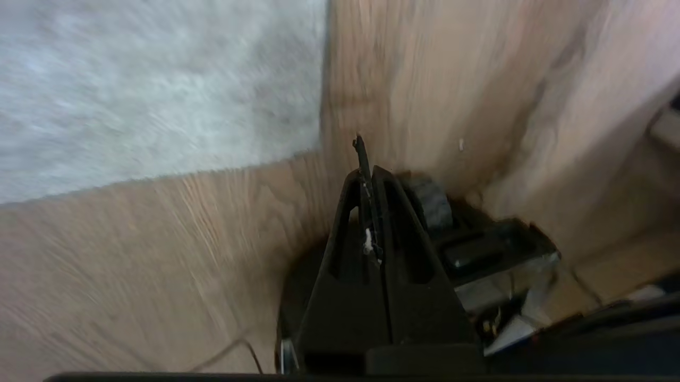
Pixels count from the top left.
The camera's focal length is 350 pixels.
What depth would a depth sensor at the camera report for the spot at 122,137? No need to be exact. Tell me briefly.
Approximately 39 centimetres.
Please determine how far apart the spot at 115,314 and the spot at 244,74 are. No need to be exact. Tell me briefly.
Roughly 49 centimetres in a straight line.
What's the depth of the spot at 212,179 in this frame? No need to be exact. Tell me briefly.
Close to 49 centimetres.
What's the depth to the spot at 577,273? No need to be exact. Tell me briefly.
Roughly 136 centimetres.
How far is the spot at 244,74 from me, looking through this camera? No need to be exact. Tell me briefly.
Somewhere near 39 centimetres.
